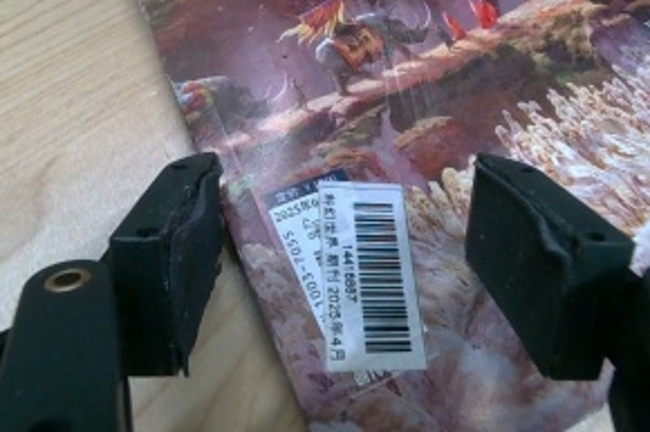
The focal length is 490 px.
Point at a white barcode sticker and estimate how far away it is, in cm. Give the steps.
Position in the image: (373, 314)
Opposite edges: (367, 185), (376, 368)
Size in pixels = sqrt((376 - 367)**2 + (368 - 185)**2) = 183 px
Actual size ~ 3.4 cm
Distance from the camera = focal length * actual size / size in pixels = 490 * 3.4 / 183 = 9.1 cm
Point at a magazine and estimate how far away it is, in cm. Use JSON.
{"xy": [397, 34], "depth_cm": 12.7}
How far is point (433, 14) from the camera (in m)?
0.135
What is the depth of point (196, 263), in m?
0.079
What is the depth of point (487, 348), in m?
0.089
